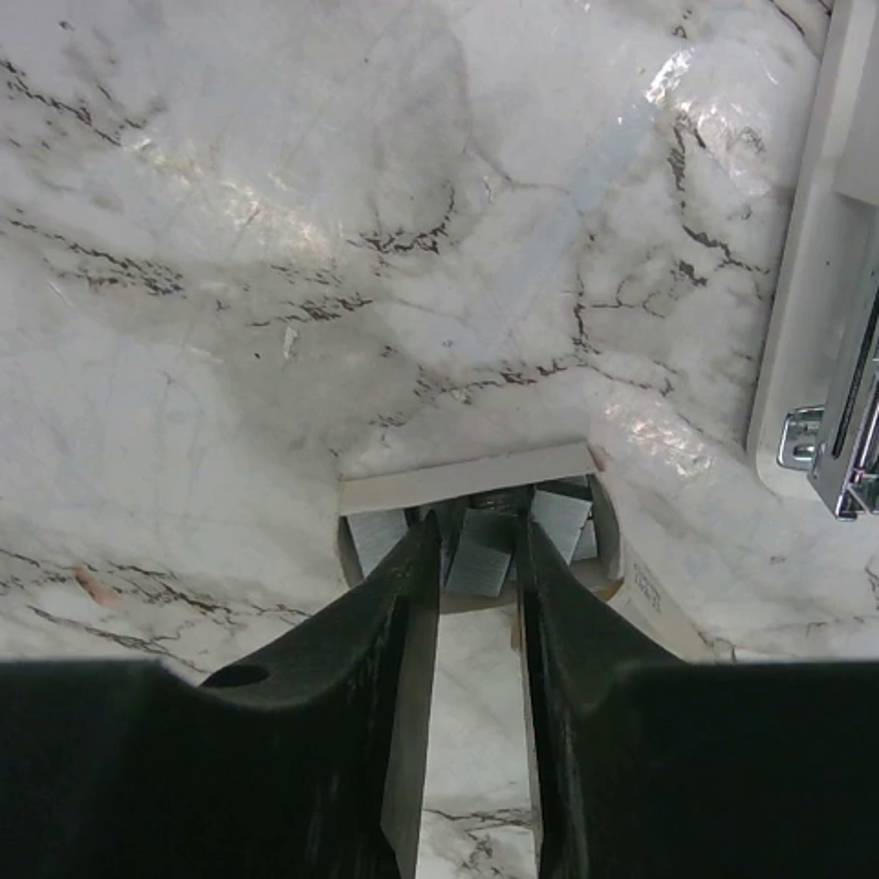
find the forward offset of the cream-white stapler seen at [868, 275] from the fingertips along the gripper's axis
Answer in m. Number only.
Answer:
0.014
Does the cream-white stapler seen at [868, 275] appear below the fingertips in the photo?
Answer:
no
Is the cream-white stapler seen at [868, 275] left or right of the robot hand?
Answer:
right
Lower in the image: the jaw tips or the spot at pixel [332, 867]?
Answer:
the spot at pixel [332, 867]
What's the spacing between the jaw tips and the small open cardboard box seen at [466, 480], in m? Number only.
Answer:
0.013
